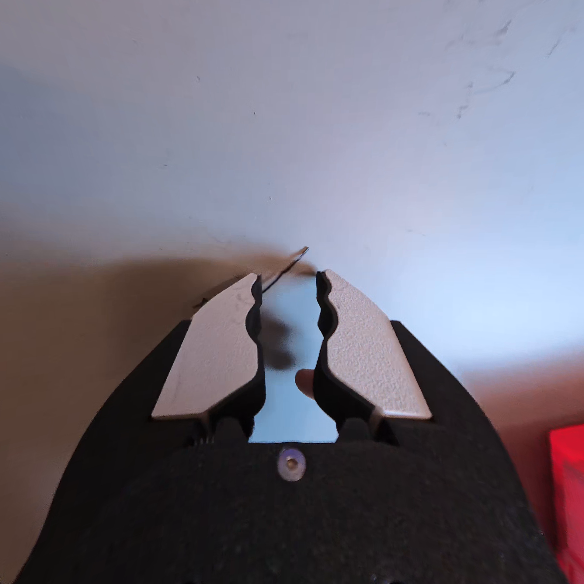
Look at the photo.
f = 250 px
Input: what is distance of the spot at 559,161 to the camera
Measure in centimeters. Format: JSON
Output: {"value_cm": 13.9}
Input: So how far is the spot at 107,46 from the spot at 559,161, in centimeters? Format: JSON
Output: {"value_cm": 25.6}
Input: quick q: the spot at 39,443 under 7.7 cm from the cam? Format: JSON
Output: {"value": false}
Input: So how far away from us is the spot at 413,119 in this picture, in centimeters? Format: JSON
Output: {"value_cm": 13.6}
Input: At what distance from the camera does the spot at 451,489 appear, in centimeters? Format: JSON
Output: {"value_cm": 4.6}
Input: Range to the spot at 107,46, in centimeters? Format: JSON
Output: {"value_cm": 13.1}
